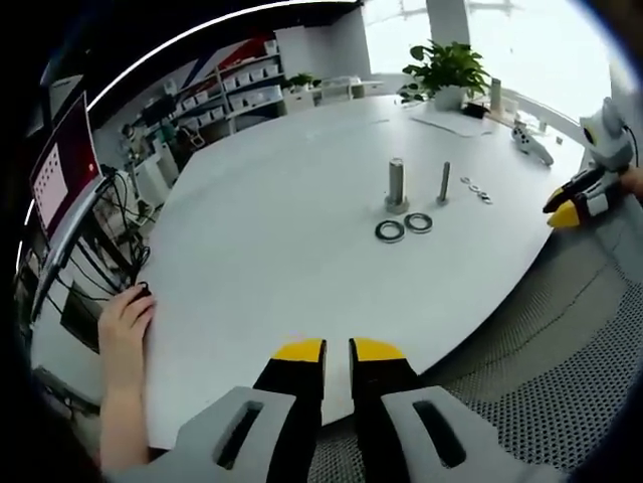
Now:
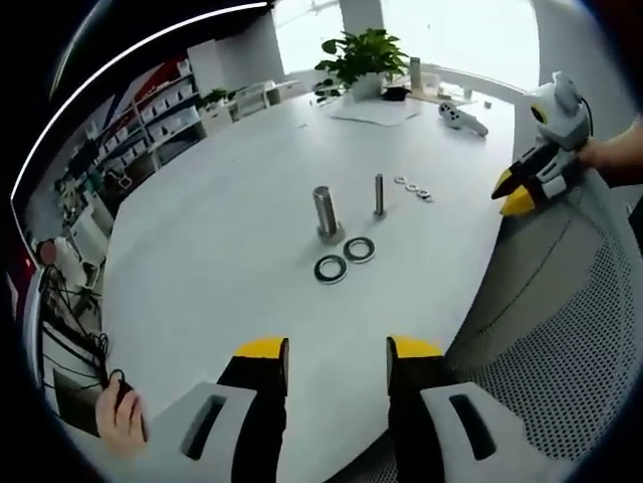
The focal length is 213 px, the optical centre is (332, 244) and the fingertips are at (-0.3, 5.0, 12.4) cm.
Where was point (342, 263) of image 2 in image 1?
[401, 229]
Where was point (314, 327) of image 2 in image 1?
[363, 275]
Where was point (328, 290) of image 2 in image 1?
[384, 248]
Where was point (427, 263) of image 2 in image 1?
[477, 248]
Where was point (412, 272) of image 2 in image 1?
[462, 252]
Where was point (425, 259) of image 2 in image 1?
[475, 245]
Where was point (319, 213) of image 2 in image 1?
[391, 180]
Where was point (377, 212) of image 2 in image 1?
[440, 198]
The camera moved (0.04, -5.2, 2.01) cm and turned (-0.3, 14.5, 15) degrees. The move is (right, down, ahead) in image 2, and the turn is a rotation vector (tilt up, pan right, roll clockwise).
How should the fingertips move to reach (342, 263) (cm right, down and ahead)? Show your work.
Match in image 1: (401, 229)
Lens distortion: small
Corrected for the turn = (401, 229) rotated by (0.3, -14.5, -15) degrees = (339, 219)
Shift in y = 219 - 263 = -44 px
Pixels from centre = 219 - 244 = -25 px
Depth = (focal length * move down - pixels from centre * move ahead) / shift = (213 * (-5.2) - (-25) * 2.01) / (-44) = (-1107.6 - (-50.25)) / (-44) = -1057.35 / (-44) = 24.0 cm
Right of the camera = (x - centre x) * depth / focal length = (342 - 332) * 24.0 / 213 = 1.1 cm
Down from the camera = (y - centre y) * depth / focal length = (263 - 244) * 24.0 / 213 = 2.1 cm
Offset = (right, down, depth) - fingertips = (1.1, 2.1, 24.0) - (-0.3, 5.0, 12.4) = (1.4, -2.9, 11.6) cm
Would the fingertips close on that exact spot? no
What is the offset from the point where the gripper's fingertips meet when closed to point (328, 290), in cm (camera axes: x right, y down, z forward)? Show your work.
Match in image 1: (384, 248)
Lens distortion: small
Corrected for the turn = (384, 248) rotated by (0.3, -14.5, -15) degrees = (329, 241)
Shift in y = 241 - 290 = -49 px
Pixels from centre = 241 - 244 = -3 px
Depth = (focal length * move down - pixels from centre * move ahead) / shift = (213 * (-5.2) - (-3) * 2.01) / (-49) = (-1107.6 - (-6.03)) / (-49) = -1101.57 / (-49) = 22.5 cm
Right of the camera = (x - centre x) * depth / focal length = (328 - 332) * 22.5 / 213 = -0.4 cm
Down from the camera = (y - centre y) * depth / focal length = (290 - 244) * 22.5 / 213 = 4.9 cm
Offset = (right, down, depth) - fingertips = (-0.4, 4.9, 22.5) - (-0.3, 5.0, 12.4) = (-0.1, -0.1, 10.1) cm
Would the fingertips close on that exact spot? no
